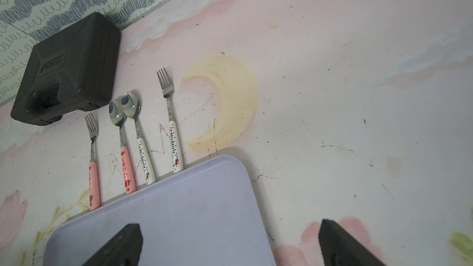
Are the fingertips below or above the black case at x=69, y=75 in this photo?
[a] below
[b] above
[a]
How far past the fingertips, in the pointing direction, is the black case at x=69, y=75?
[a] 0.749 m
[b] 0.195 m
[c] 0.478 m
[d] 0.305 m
[d]
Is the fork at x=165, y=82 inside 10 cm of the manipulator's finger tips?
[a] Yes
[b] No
[b]
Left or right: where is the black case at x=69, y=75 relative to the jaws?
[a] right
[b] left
[b]
